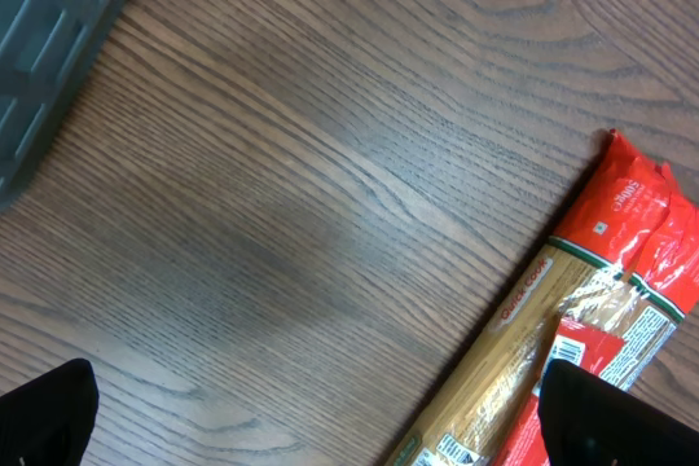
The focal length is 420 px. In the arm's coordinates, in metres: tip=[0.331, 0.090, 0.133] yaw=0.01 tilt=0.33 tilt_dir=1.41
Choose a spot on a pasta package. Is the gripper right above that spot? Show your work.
Pasta package: pixel (628, 259)
Where the gripper would land: (296, 260)
Gap right in the picture ≈ 0.165 m
Gap up in the picture ≈ 0.007 m
Picture right, in the arm's axes = (cos(yaw), sin(yaw)) = (cos(0.01), sin(0.01)) = (1.000, 0.010)
Picture up, in the arm's axes = (-sin(yaw), cos(yaw)) = (-0.010, 1.000)
Move = gap right * picture right + gap up * picture up = 0.165 * (1.000, 0.010) + 0.007 * (-0.010, 1.000) = (0.165, 0.009) m
New position = tip + move = (0.331, 0.090) + (0.165, 0.009) = (0.496, 0.099) m
Length of the move = sqrt(0.165^2 + 0.009^2) = 0.165 m
Lined up (within 0.02 m)? 0.165 >= 0.02, so no
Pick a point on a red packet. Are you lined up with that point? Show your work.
Red packet: pixel (585, 344)
Where the gripper would land: (296, 260)
Gap right in the picture ≈ 0.143 m
Gap up in the picture ≈ -0.034 m
Picture right, in the arm's axes = (cos(yaw), sin(yaw)) = (cos(0.01), sin(0.01)) = (1.000, 0.010)
Picture up, in the arm's axes = (-sin(yaw), cos(yaw)) = (-0.010, 1.000)
Move = gap right * picture right + gap up * picture up = 0.143 * (1.000, 0.010) + (-0.034) * (-0.010, 1.000) = (0.143, -0.033) m
New position = tip + move = (0.331, 0.090) + (0.143, -0.033) = (0.474, 0.057) m
Length of the move = sqrt(0.143^2 + (-0.033)^2) = 0.147 m
Lined up (within 0.02 m)? 0.147 >= 0.02, so no
